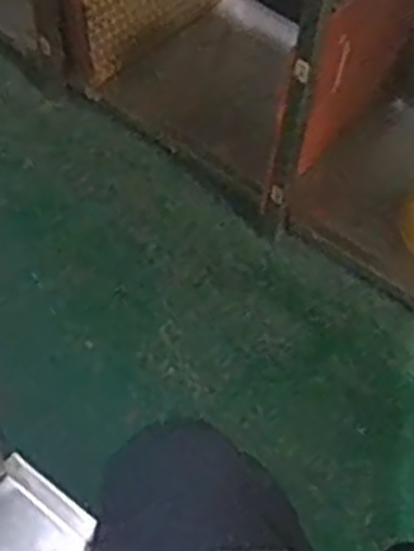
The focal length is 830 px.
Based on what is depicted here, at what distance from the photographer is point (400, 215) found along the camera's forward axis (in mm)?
1596

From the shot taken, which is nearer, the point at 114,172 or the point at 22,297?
the point at 22,297

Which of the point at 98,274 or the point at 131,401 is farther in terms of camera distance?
the point at 98,274

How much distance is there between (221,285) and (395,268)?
349 mm

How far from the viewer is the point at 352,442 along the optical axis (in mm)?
1492

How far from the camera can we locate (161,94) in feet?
6.179

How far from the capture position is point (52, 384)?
60.46 inches

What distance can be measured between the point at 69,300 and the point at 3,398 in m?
0.233

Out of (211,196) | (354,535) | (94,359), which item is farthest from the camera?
(211,196)

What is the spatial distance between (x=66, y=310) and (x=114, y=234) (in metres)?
0.198

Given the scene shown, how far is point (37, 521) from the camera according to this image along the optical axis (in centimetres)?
75.2

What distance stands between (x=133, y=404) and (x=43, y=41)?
2.708 ft

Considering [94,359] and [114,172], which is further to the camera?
[114,172]

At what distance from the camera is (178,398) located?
1.528 metres

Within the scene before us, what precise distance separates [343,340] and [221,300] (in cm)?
25.4

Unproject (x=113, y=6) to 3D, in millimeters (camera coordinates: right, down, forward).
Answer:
(-198, -574, 1767)

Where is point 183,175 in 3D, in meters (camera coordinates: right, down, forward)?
(-0.049, -0.213, 1.772)

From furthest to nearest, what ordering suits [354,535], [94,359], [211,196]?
1. [211,196]
2. [94,359]
3. [354,535]

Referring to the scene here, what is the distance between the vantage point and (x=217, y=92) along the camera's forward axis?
6.437ft

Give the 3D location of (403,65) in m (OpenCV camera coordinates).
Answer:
(0.426, -0.458, 1.753)

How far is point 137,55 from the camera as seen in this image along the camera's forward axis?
1.842 metres

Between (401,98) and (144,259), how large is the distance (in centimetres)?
66.7

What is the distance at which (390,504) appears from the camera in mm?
1442
